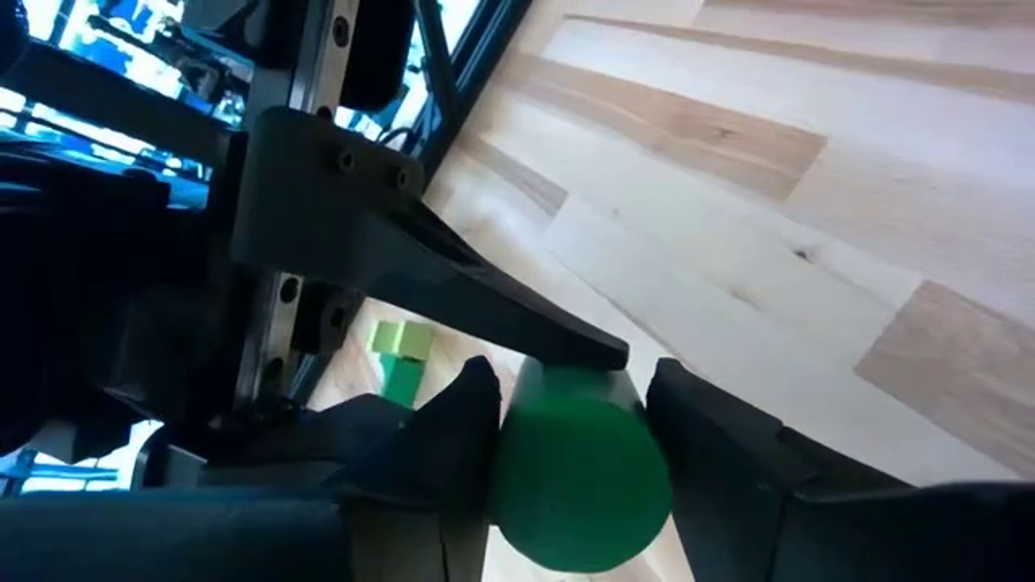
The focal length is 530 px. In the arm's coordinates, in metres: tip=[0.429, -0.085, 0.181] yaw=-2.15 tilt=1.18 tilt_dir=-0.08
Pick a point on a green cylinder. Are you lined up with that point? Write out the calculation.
Green cylinder: at (557, 445)
Where the gripper would land, going straight down: (571, 387)
Offset right in the picture ≈ 0.010 m, after correcting for the viewing angle (in raw pixels, the point is left of the landing spot)
Offset up in the picture ≈ -0.017 m
Picture right, in the arm's axes = (cos(yaw), sin(yaw)) = (cos(-2.15), sin(-2.15)) = (-0.547, -0.837)
Picture up, in the arm's axes = (-sin(yaw), cos(yaw)) = (0.837, -0.547)
Move = offset right × picture right + offset up × picture up = 0.010 × (-0.547, -0.837) + (-0.017) × (0.837, -0.547) = (-0.020, 0.001) m
Goal = tip + move = (0.429, -0.085) + (-0.020, 0.001) = (0.409, -0.084) m
Distance to move = √((-0.020)² + 0.001²) = 0.02002 m
Lined up (within 0.02 m)? 0.02002 ≥ 0.02, so no
